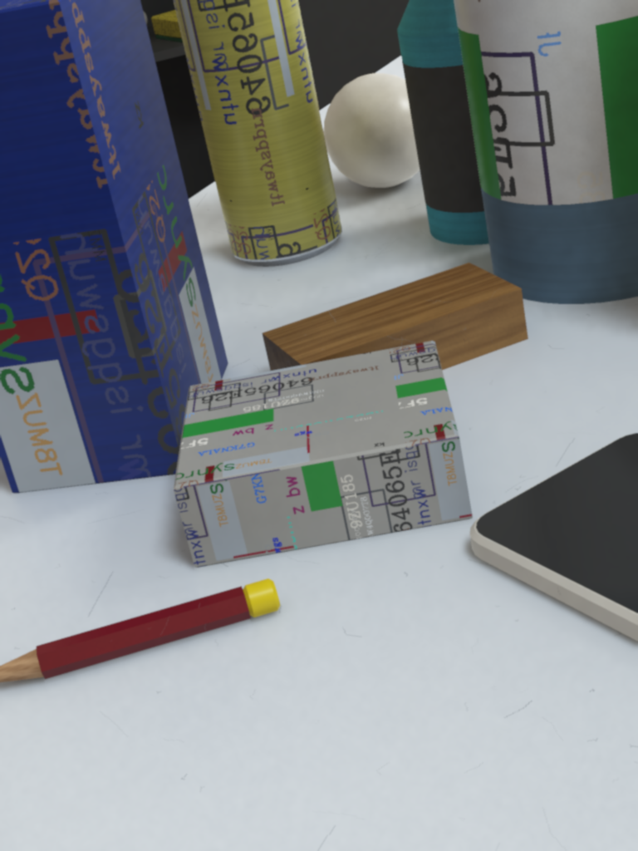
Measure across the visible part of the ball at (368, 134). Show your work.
True span: about 5.4 cm
Edges: (359, 77), (377, 187)
Span in pixels = sqrt((377 - 359)^2 + (187 - 77)^2) = 111 px
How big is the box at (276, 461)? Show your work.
True span: about 8.2 cm
Edges: (175, 480), (457, 428)
Span in pixels = sqrt((457 - 175)^2 + (480 - 428)^2) = 287 px
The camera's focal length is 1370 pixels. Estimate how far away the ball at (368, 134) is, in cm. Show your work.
Distance from the camera = focal length * true span / span in pixels = 1370 * 5.4 / 111 = 66.6 cm
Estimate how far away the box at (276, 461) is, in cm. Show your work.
Distance from the camera = focal length * true span / span in pixels = 1370 * 8.2 / 287 = 39.1 cm
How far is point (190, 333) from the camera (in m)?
0.49
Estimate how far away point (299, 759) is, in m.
0.32
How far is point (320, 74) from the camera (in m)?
2.12
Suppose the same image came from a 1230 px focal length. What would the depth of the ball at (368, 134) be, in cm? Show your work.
Distance from the camera = focal length * true span / span in pixels = 1230 * 5.4 / 111 = 59.8 cm
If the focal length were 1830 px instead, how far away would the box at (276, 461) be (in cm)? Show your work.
Distance from the camera = focal length * true span / span in pixels = 1830 * 8.2 / 287 = 52.3 cm
